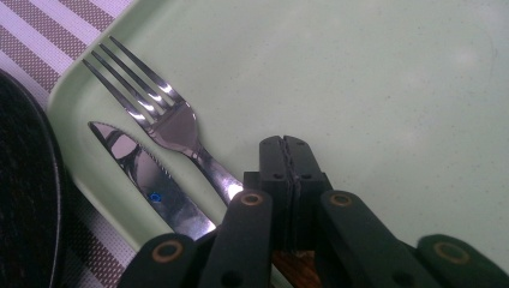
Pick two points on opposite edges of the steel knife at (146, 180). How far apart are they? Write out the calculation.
True size ≈ 1.4 cm
Opposite edges: (138, 188), (161, 167)
Apparent size = √((161 − 138)² + (188 − 167)²) = 31 px
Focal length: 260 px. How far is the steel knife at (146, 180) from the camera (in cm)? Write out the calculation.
Distance = focal length × true size ÷ apparent size = 260 × 1.4 ÷ 31 = 11.7 cm
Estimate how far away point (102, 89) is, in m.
0.136
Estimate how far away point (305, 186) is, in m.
0.073
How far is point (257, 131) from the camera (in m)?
0.119
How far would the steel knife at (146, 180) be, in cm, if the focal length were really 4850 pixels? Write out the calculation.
Distance = focal length × true size ÷ apparent size = 4850 × 1.4 ÷ 31 = 219.0 cm
